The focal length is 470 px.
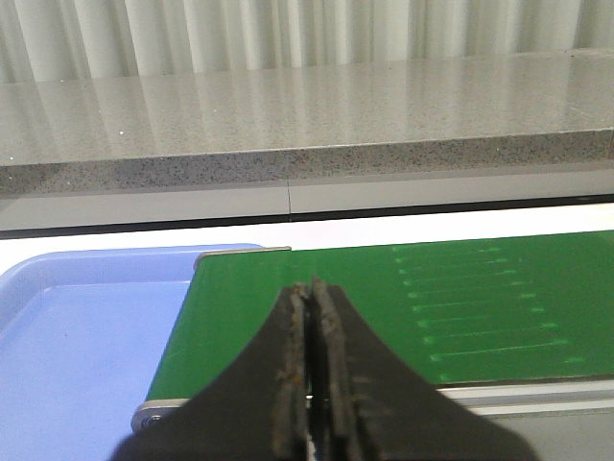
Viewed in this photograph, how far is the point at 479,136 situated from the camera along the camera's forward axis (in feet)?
1.77

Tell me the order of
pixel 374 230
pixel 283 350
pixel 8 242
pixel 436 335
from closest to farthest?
pixel 283 350 → pixel 436 335 → pixel 374 230 → pixel 8 242

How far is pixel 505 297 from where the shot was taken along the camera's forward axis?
310mm

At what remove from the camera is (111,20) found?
988 mm

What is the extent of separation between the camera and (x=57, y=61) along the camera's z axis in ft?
3.32

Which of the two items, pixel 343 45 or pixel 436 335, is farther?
pixel 343 45

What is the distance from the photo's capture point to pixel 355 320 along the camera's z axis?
0.09 metres

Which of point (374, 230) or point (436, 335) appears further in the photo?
point (374, 230)

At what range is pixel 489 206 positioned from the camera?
578mm

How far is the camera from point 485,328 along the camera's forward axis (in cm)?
28.4

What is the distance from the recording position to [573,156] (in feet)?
1.80

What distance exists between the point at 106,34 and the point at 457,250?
3.022ft

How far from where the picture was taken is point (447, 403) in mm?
65

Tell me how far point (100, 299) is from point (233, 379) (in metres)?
0.43

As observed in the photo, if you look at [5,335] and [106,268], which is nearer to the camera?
[5,335]

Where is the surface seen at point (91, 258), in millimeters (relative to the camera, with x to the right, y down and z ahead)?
(-214, 49, 470)

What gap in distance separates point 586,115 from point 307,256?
421mm

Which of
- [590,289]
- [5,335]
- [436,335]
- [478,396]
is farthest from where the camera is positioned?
[5,335]

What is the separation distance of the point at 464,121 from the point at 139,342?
0.45m

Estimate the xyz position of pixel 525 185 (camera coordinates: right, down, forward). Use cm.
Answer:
(26.4, -2.8, 57.5)

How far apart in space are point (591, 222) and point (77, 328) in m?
0.53

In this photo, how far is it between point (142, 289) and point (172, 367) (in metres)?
0.20

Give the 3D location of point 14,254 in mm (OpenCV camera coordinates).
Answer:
(-339, 53, 550)
